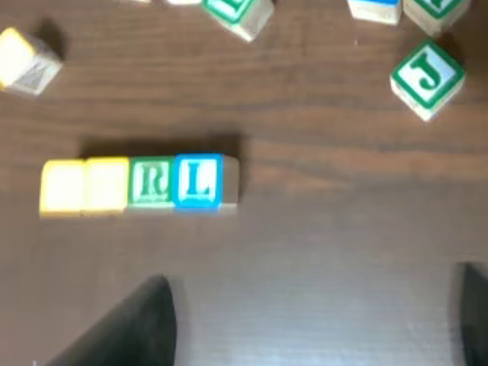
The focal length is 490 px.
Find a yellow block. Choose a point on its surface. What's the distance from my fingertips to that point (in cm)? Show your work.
Where the fingertips would meet: pixel (303, 314), depth ≈ 9.5 cm
Yellow block: pixel (64, 173), depth ≈ 30.7 cm
Forward = object depth - fingertip depth = 30.7 - 9.5 = 21.2 cm
Right of the fingertips ≈ -15.0 cm
Down from the fingertips ≈ -0.9 cm
Total distance = sqrt(forward^2 + right^2 + down^2) = sqrt(21.2^2 + (-15.0)^2 + (-0.9)^2) = 26.0 cm
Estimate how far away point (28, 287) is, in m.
0.334
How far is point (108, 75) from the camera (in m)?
0.345
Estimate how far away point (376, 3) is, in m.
0.279
